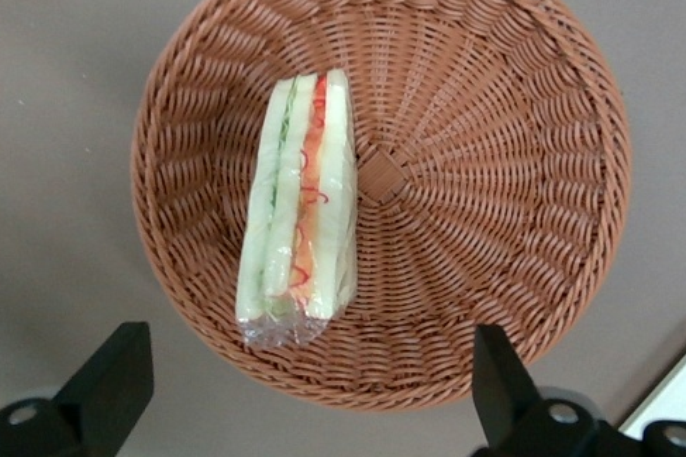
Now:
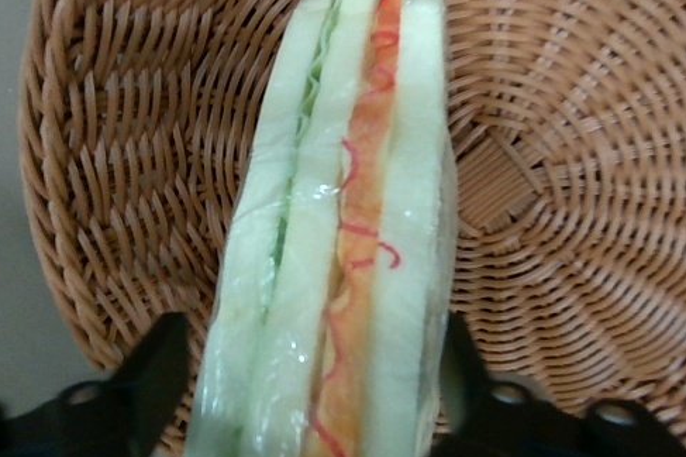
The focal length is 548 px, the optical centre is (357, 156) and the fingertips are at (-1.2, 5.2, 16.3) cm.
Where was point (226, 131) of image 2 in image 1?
[234, 155]
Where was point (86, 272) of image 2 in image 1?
[163, 233]
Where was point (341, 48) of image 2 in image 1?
[298, 108]
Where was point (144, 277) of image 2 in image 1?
[191, 238]
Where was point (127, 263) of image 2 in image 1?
[182, 230]
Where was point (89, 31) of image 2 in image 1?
[171, 104]
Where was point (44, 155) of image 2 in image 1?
[146, 167]
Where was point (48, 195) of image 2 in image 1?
[146, 189]
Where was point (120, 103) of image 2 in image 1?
[181, 140]
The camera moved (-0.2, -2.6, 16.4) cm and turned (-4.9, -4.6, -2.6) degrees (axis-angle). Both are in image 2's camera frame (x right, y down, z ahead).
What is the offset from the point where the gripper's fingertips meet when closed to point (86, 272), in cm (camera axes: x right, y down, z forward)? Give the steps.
Same point in image 1: (163, 233)
Lens distortion: small
Corrected for the turn = (163, 233) rotated by (4.9, 4.6, 2.6) degrees = (210, 177)
Shift in x = 210 - 86 = 124 px
Pixels from centre = 210 - 357 = -147 px
Depth = (focal length * move right - pixels from centre * move ahead) / shift = (548 * (-0.2) - (-147) * 16.4) / 124 = (-109.6 - (-2410.8)) / 124 = 2301.2 / 124 = 18.6 cm
Right of the camera = (x - centre x) * depth / focal length = (86 - 357) * 18.6 / 548 = -9.2 cm
Down from the camera = (y - centre y) * depth / focal length = (272 - 156) * 18.6 / 548 = 3.9 cm
From the fingertips = (right, down, depth) - fingertips = (-9.2, 3.9, 18.6) - (-1.2, 5.2, 16.3) = (-8.0, -1.3, 2.3) cm
Between the fingers? no
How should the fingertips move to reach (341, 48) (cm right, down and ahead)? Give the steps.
Same point in image 1: (298, 108)
Lens distortion: small
Corrected for the turn = (298, 108) rotated by (4.9, 4.6, 2.6) degrees = (345, 59)
Shift in y = 59 - 48 = 11 px
Pixels from centre = 59 - 156 = -97 px
Depth = (focal length * move down - pixels from centre * move ahead) / shift = (548 * (-2.6) - (-97) * 16.4) / 11 = (-1424.8 - (-1590.8)) / 11 = 166 / 11 = 15.1 cm
Right of the camera = (x - centre x) * depth / focal length = (341 - 357) * 15.1 / 548 = -0.4 cm
Down from the camera = (y - centre y) * depth / focal length = (48 - 156) * 15.1 / 548 = -3.0 cm
From the fingertips = (right, down, depth) - fingertips = (-0.4, -3.0, 15.1) - (-1.2, 5.2, 16.3) = (0.8, -8.2, -1.2) cm
Between the fingers? no
